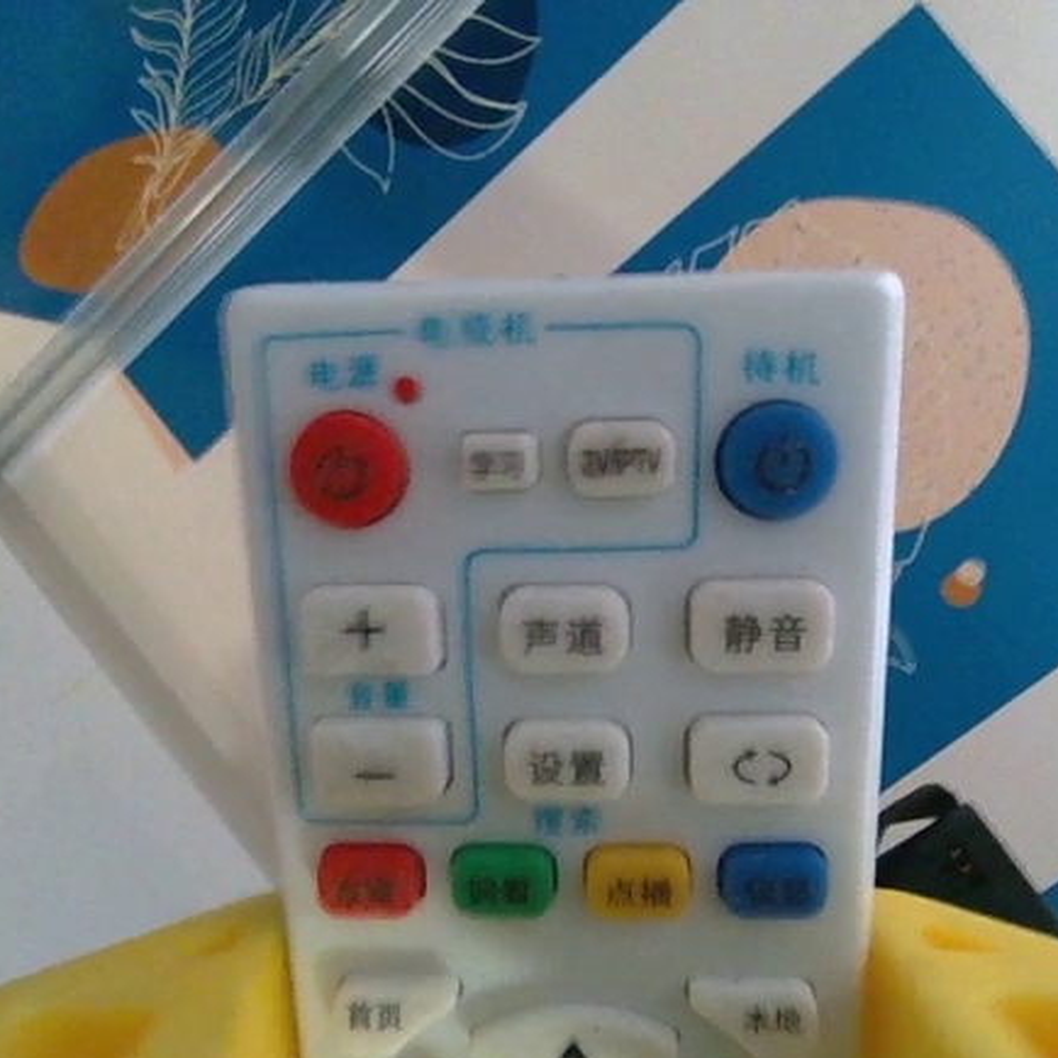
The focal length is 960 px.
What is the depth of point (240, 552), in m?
0.768
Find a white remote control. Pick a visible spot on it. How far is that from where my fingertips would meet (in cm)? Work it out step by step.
Where the fingertips would meet: at (580, 940), depth ≈ 9.4 cm
White remote control: at (571, 522), depth ≈ 7.1 cm
Ahead = object depth - fingertip depth = 7.1 - 9.4 = -2.3 cm
Right of the fingertips ≈ -0.1 cm
Down from the fingertips ≈ -3.9 cm
Distance = sqrt(ahead^2 + right^2 + down^2) = sqrt((-2.3)^2 + (-0.1)^2 + (-3.9)^2) = 4.5 cm
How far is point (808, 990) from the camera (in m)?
0.078
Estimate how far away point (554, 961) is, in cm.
7.8
